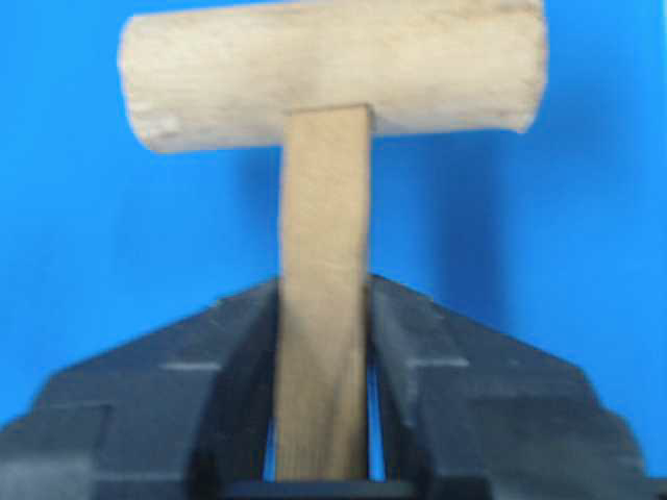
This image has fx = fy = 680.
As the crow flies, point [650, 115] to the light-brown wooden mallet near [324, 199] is 13.0 cm.
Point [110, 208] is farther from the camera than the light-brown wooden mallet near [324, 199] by 9.7 cm.
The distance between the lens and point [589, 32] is 22.7 cm.
